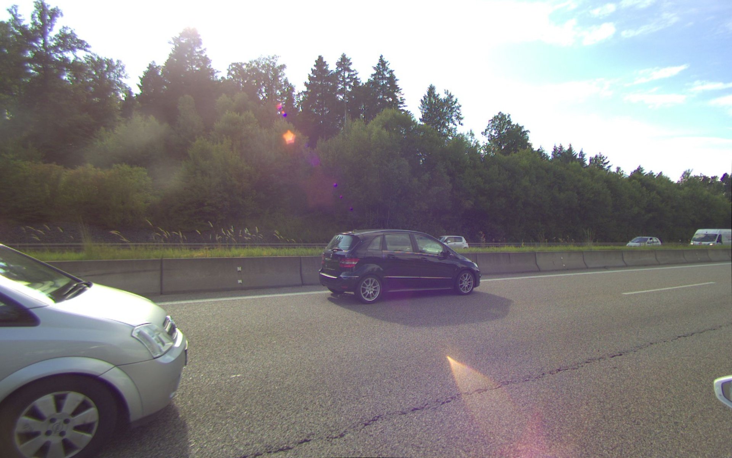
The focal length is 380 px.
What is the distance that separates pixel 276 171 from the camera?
127ft

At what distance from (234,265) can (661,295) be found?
1079 centimetres

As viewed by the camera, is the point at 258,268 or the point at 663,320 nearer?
the point at 663,320

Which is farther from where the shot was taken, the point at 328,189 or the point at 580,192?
the point at 580,192

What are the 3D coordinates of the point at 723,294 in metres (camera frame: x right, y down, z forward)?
(9.12, 1.55, 9.65)

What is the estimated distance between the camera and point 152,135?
150 ft

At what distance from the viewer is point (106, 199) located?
90.8 feet

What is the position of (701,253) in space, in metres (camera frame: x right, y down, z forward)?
(22.07, 1.36, 24.87)

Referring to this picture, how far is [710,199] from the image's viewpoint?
76.1 m

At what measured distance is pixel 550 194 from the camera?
2041 inches

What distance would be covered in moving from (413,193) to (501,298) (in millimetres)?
29770

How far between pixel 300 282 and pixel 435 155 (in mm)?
36500

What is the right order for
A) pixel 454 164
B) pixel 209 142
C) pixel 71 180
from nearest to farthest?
pixel 71 180 → pixel 209 142 → pixel 454 164

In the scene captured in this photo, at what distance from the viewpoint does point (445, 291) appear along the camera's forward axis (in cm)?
961

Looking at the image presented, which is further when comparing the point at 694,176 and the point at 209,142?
the point at 694,176

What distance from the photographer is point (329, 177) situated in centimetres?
3500

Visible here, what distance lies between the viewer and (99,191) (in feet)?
92.3

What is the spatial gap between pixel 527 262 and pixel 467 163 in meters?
30.6

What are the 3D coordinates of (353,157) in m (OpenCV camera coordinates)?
(-1.46, -6.74, 35.65)

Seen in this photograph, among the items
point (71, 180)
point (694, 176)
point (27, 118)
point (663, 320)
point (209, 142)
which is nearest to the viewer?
point (663, 320)

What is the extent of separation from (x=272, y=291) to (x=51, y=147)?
184 ft

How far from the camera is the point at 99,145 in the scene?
45580 mm

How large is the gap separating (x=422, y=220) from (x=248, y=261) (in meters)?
31.8
